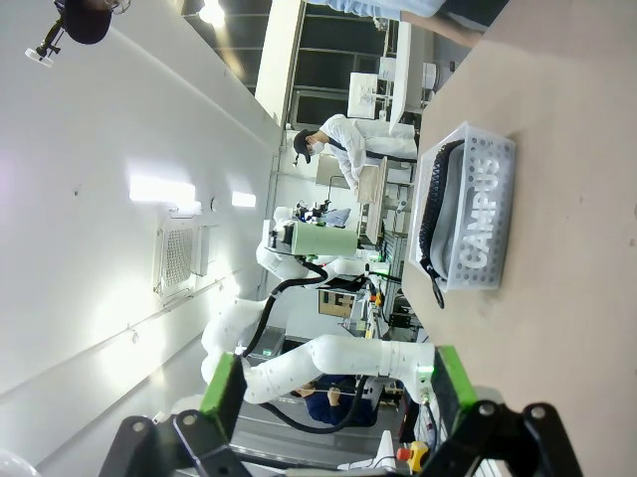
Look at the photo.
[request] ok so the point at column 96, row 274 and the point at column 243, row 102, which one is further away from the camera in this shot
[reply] The point at column 243, row 102.
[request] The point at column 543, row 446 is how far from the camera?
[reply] 0.08 meters.
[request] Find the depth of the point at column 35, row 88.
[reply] 1.32 meters.
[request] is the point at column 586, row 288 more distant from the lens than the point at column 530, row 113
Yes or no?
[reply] No.
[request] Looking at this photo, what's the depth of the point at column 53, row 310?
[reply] 1.65 meters.
